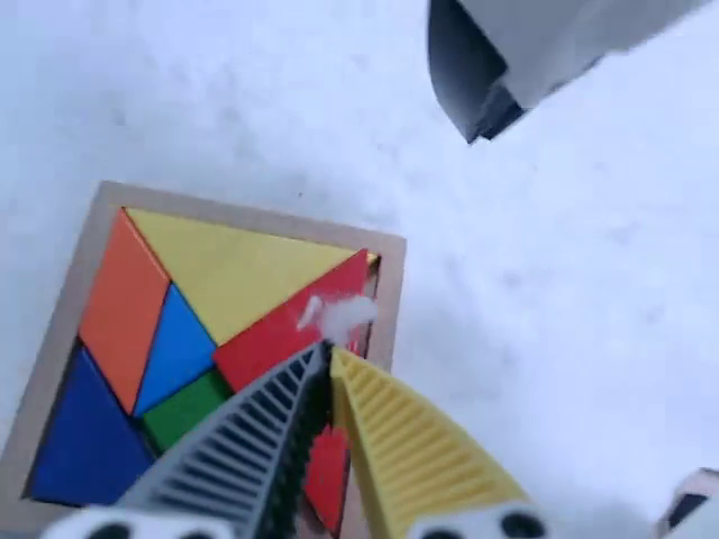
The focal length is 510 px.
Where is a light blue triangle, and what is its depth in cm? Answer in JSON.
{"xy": [174, 349], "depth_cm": 17.4}
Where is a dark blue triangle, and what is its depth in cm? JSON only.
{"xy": [84, 444], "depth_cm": 16.2}
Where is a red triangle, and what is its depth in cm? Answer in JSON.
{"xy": [282, 338], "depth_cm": 18.0}
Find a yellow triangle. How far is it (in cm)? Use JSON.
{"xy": [242, 271], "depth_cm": 18.7}
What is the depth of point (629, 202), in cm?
22.7
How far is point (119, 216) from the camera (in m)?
0.189
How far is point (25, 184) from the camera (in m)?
0.198
